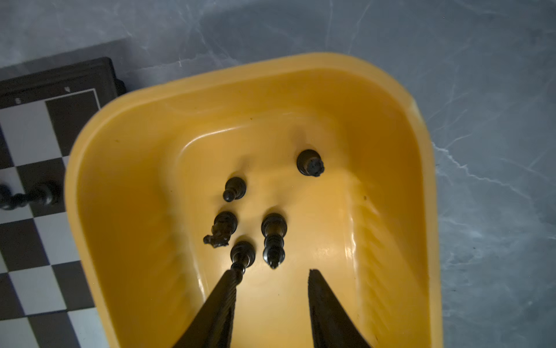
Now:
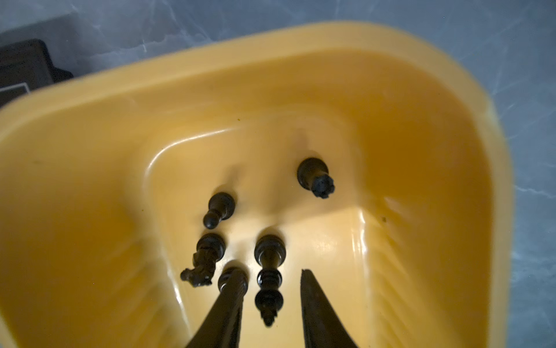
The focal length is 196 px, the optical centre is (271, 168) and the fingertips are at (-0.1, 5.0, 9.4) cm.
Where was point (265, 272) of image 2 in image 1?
[270, 236]
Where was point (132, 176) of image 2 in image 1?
[165, 163]
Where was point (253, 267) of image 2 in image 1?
[259, 240]
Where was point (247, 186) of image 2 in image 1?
[256, 173]
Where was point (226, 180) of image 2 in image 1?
[239, 167]
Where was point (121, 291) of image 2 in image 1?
[155, 252]
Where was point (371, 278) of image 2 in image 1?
[358, 251]
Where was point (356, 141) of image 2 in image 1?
[342, 136]
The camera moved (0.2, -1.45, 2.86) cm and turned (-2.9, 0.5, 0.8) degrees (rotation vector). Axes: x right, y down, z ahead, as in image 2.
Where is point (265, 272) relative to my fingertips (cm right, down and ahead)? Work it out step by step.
In image 1: (270, 236)
Lens distortion: small
With the camera's turn undone = (270, 236) rotated by (2.9, -0.5, -0.8) degrees = (269, 225)
Shift in y = 225 - 272 = -47 px
Pixels from centre = 225 - 168 = 57 px
Depth = (focal length · move down - pixels from centre · move ahead) / shift = (196 · (-1.45) - 57 · 2.86) / (-47) = (-284.2 - 163.02) / (-47) = -447.22 / (-47) = 9.5 cm
Right of the camera ≈ -0.3 cm
Down from the camera ≈ 4.8 cm
From the fingertips = (right, down, depth) - fingertips = (-0.3, 4.8, 9.5) - (-0.1, 5.0, 9.4) = (-0.2, -0.2, 0.1) cm
If I closed now, would that point be between the fingertips? yes
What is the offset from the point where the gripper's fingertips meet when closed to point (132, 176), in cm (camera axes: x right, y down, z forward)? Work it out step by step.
In image 1: (165, 163)
Lens distortion: small
With the camera's turn undone = (165, 163) rotated by (2.9, -0.5, -0.8) degrees = (162, 155)
Shift in x = 162 - 132 = 30 px
Pixels from centre = 162 - 271 = -109 px
Depth = (focal length · move right - pixels from centre · move ahead) / shift = (196 · 0.2 - (-109) · 2.86) / 30 = (39.2 - (-311.74)) / 30 = 350.94 / 30 = 11.7 cm
Right of the camera = (x - centre x) · depth / focal length = (132 - 271) · 11.7 / 196 = -8.3 cm
Down from the camera = (y - centre y) · depth / focal length = (176 - 168) · 11.7 / 196 = 0.5 cm
From the fingertips = (right, down, depth) - fingertips = (-8.3, 0.5, 11.7) - (-0.1, 5.0, 9.4) = (-8.2, -4.5, 2.3) cm
If I closed now, would that point be between the fingertips? no
